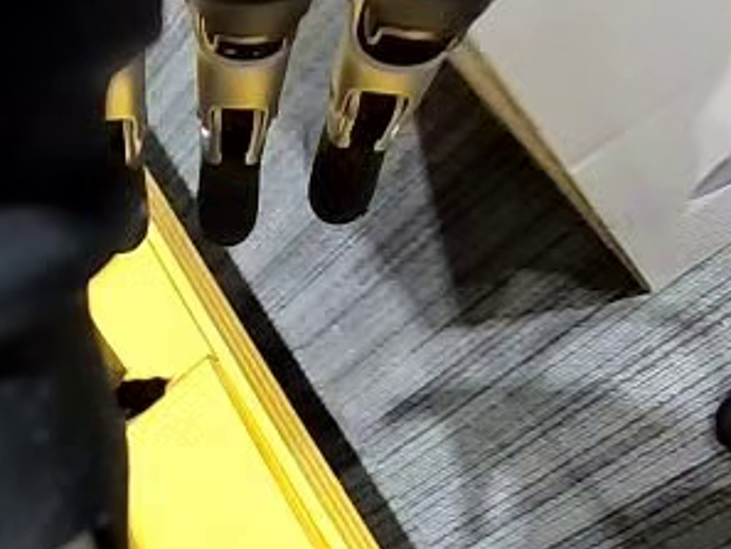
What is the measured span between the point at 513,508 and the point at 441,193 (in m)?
0.244

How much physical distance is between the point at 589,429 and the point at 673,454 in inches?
2.00

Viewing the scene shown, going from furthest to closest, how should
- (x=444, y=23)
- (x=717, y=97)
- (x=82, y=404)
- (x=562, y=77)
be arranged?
(x=717, y=97) → (x=562, y=77) → (x=444, y=23) → (x=82, y=404)

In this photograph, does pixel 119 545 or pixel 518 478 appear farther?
pixel 518 478

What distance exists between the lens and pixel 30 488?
0.194ft

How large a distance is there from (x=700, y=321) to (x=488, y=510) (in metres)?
0.191

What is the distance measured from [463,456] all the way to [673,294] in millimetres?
178

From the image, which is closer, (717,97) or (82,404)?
(82,404)

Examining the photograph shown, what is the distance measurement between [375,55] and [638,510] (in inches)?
19.41

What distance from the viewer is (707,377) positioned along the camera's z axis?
0.546 meters

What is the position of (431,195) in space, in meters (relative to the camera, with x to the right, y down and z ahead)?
(0.047, -0.060, 0.622)

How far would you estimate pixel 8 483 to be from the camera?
0.057 m

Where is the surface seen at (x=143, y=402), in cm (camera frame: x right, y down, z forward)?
(-14.2, 8.2, 46.1)

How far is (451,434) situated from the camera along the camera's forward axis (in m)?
0.596

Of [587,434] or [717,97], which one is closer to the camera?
[717,97]

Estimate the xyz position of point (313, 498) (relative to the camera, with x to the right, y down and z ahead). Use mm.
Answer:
(-31, 136, 448)

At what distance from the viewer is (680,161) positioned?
32.4 centimetres

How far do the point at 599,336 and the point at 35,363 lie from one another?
1.777 feet

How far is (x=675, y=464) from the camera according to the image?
0.544 meters

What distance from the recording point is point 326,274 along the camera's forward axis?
2.124ft

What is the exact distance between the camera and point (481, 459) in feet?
1.925

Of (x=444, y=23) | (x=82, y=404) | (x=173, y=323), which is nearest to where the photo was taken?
(x=82, y=404)

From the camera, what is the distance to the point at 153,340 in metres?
0.466
